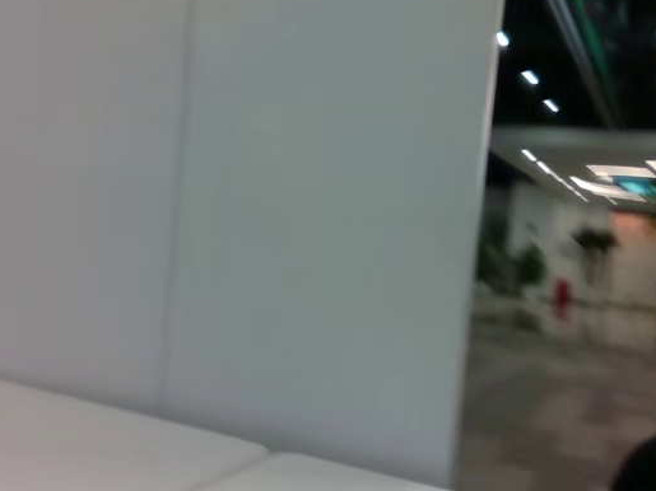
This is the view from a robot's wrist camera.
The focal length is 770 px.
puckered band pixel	No puckered band in view.
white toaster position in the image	Not in this picture.
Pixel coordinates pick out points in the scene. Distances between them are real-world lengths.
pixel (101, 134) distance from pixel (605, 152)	228.9in.
